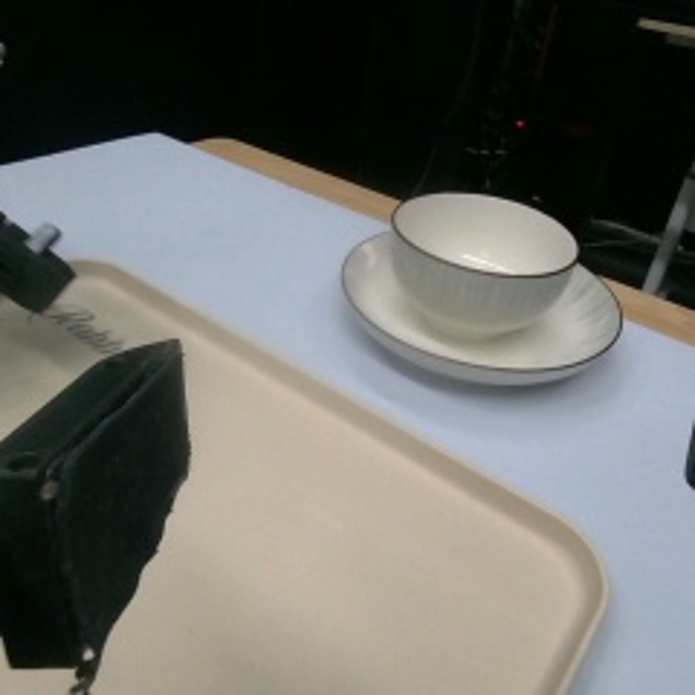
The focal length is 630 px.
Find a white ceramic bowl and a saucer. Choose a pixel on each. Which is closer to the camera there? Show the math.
White ceramic bowl: at (485, 253), depth ≈ 42.3 cm
Saucer: at (447, 354), depth ≈ 37.7 cm
Compare the depths: 37.7 < 42.3
Answer: saucer
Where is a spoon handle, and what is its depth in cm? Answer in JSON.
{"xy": [44, 236], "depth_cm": 30.3}
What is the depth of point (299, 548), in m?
0.263
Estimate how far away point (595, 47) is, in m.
1.787
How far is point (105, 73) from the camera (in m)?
1.079
